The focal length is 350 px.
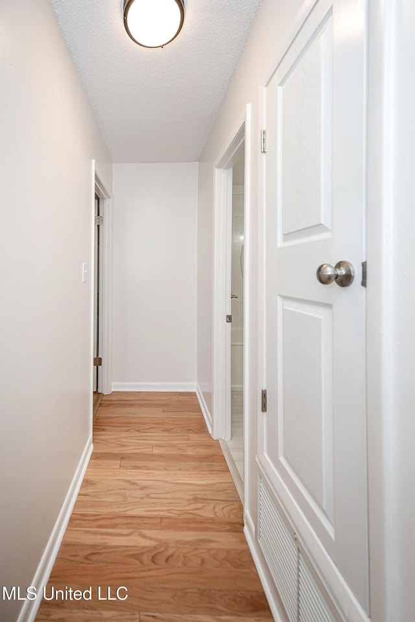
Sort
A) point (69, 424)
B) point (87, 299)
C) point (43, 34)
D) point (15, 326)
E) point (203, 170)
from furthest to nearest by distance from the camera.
point (203, 170), point (87, 299), point (69, 424), point (43, 34), point (15, 326)

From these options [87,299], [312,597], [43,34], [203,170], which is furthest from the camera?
[203,170]

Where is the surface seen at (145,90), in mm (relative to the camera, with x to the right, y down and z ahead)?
(-388, -1384, 2209)

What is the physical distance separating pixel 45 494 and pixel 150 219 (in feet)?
9.37

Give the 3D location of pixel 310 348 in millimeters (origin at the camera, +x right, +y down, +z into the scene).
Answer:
(286, 105, 975)

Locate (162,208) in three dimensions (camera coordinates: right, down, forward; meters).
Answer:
(-0.47, -1.08, 3.71)

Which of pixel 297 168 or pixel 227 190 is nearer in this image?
pixel 297 168

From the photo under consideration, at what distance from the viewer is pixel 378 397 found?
0.66 m

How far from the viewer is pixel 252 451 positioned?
1605mm

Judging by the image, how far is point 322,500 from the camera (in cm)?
90

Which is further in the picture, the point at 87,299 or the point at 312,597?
the point at 87,299

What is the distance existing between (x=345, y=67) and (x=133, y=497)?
2032mm

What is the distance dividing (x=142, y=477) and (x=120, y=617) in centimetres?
88

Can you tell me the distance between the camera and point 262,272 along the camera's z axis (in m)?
1.43

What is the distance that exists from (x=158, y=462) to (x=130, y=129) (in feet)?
8.23

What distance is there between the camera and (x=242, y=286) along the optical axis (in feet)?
13.5

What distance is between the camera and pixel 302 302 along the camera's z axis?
1046 millimetres

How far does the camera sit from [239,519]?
68.6 inches

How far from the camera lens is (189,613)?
4.06ft

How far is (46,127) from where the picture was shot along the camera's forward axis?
4.77ft

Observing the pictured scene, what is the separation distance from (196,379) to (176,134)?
2372 millimetres

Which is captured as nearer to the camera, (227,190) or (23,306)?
(23,306)

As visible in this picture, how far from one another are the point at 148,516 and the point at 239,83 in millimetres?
2296
